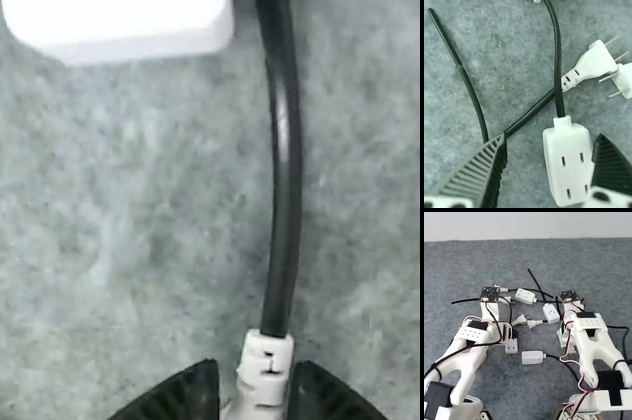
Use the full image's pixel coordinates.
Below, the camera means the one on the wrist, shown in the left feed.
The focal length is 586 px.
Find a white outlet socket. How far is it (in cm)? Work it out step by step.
Position in the image: (115, 11)
Edge pixels: (6, 20), (233, 20)
Size in pixels = 233 - 6 = 227 px
Real size ~ 3.1 cm
Depth = focal length * real size / size in pixels = 586 * 3.1 / 227 = 8.0 cm
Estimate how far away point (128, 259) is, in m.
0.12
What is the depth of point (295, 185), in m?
0.11
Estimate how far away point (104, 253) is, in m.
0.12
